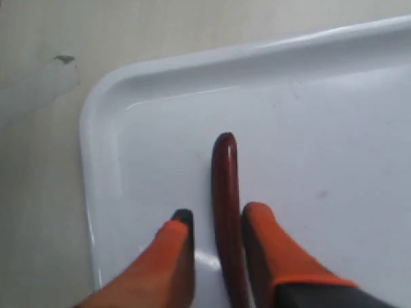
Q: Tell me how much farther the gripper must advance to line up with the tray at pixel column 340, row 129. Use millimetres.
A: 48 millimetres
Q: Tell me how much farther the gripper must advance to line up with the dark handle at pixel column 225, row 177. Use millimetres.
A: 29 millimetres
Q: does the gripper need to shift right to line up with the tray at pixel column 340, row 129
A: yep
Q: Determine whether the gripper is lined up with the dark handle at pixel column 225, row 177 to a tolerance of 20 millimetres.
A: yep
